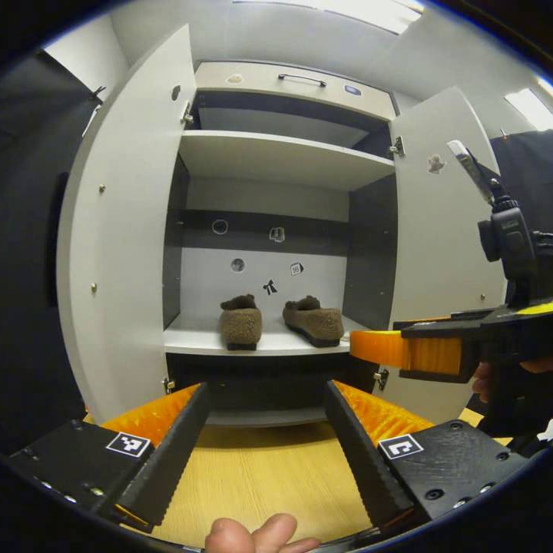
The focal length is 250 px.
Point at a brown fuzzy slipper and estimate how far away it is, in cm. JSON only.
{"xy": [239, 325], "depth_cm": 42.1}
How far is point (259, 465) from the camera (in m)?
0.39
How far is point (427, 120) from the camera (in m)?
0.35
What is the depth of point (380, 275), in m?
0.55
